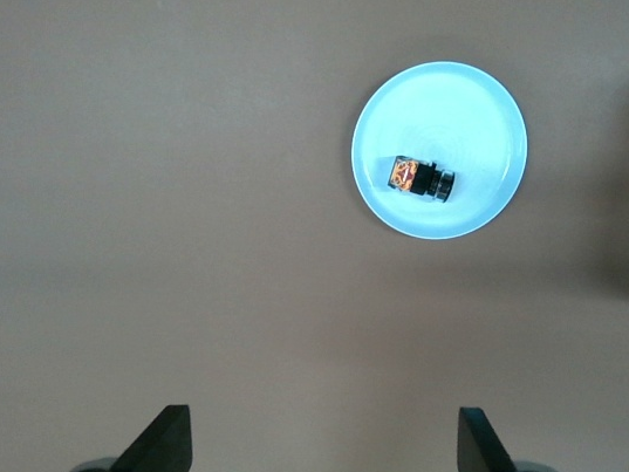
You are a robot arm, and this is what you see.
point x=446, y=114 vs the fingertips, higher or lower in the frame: Higher
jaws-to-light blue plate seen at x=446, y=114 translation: Right: 11.1 cm, up: 19.0 cm, forward: 34.2 cm
